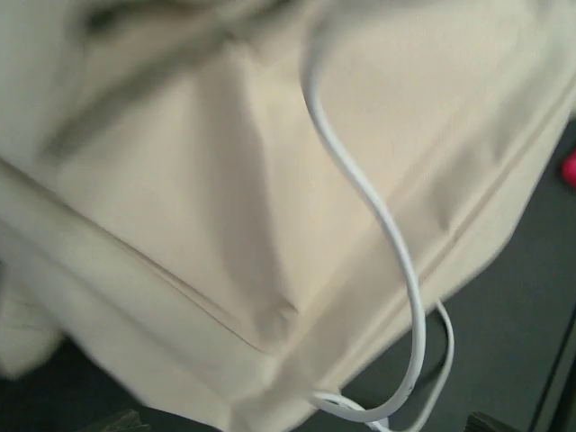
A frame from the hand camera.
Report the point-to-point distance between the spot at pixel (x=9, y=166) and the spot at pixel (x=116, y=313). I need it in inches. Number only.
3.3
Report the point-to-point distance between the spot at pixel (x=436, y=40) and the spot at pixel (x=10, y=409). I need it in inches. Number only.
13.4
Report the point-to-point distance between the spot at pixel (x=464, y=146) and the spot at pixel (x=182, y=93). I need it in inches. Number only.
5.8
